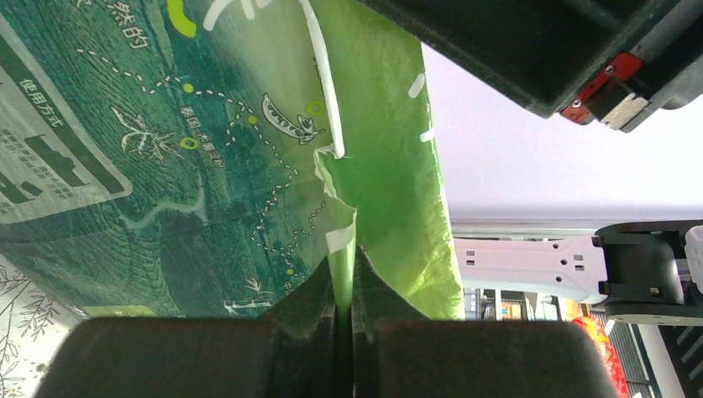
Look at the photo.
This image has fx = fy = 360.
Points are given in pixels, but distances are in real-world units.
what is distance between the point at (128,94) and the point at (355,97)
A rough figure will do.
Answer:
roughly 7 cm
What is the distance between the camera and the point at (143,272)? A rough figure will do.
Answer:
roughly 16 cm
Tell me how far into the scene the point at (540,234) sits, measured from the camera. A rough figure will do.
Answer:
roughly 75 cm
